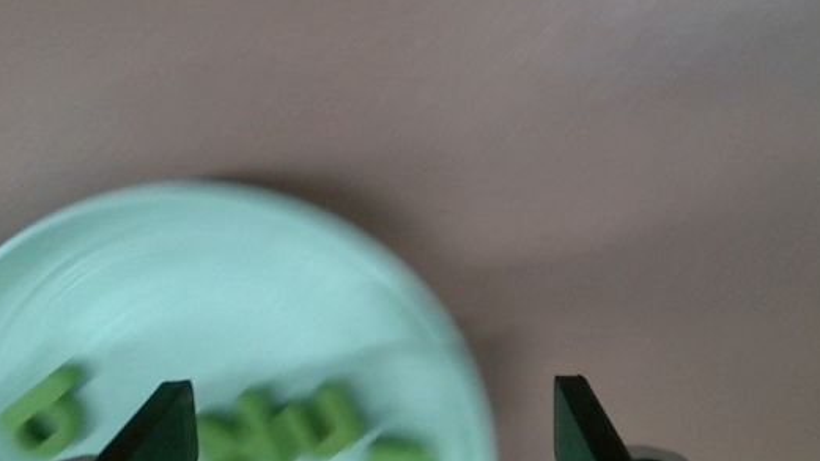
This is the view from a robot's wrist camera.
On the wrist cam picture, the pale green round plate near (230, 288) is away from where the fingers aim, vertically, by 0.3 in up.
The approach depth from the fingertips to the pale green round plate is about 2.4 in.
The left/right gap between the gripper fingers and the pale green round plate measures 2.3 in to the left.
